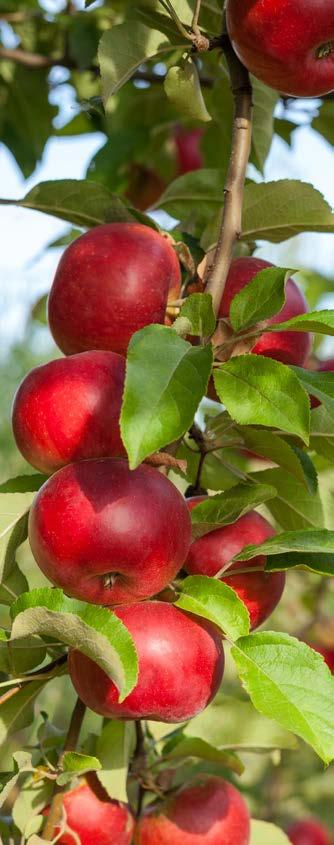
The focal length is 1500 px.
What would you say the width of the ripe apple at [109, 530] is (metres)? Tell me briefly. -> Close to 0.077 m.
Report the point-to-point distance between the green leaf at [161, 390] and the ripe apple at [109, 530]. Use metres. Tell me briefly. -> Close to 0.083 m.
